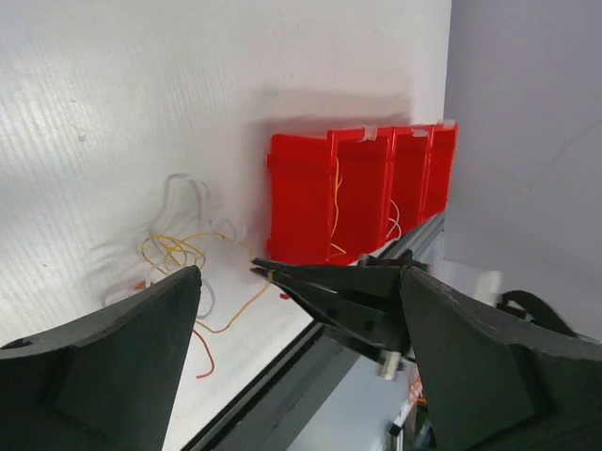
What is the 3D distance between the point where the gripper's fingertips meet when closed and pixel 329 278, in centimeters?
12.3

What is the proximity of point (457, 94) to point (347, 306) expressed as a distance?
66.5 centimetres

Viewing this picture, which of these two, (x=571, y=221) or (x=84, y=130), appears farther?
(x=571, y=221)

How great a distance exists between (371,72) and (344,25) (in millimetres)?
84

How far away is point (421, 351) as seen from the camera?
12.1 centimetres

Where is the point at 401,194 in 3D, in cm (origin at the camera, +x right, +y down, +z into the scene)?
(14.1, -5.2, 52.8)

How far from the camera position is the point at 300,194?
35.6 cm

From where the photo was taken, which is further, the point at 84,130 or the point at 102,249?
the point at 102,249

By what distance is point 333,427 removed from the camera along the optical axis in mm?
644

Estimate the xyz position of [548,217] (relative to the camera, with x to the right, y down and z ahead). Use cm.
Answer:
(50.6, -2.9, 75.1)

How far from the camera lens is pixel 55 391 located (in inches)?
2.48

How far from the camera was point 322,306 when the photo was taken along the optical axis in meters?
0.267

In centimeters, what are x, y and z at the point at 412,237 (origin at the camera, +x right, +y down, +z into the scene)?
(22.4, 1.2, 75.5)

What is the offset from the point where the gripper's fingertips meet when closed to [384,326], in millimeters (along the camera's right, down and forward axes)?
(54, 44, 86)

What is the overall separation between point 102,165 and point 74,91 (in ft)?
0.156

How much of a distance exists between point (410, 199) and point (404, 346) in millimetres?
320

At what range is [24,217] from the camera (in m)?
0.217

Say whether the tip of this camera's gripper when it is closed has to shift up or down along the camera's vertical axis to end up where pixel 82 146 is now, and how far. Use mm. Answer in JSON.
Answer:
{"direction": "up", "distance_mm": 72}

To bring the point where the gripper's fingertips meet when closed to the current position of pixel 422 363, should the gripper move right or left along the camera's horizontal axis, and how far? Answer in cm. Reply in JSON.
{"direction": "right", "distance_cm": 4.1}

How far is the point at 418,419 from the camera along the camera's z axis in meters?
1.041

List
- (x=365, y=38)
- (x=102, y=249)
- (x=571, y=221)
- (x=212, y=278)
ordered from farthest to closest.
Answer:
(x=571, y=221) → (x=365, y=38) → (x=212, y=278) → (x=102, y=249)

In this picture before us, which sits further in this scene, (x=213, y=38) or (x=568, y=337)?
(x=213, y=38)

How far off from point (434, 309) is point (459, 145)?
779 millimetres

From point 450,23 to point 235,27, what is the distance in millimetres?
575

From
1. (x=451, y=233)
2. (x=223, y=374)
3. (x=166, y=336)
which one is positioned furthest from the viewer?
(x=451, y=233)

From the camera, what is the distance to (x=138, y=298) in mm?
106

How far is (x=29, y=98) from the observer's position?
20.6cm
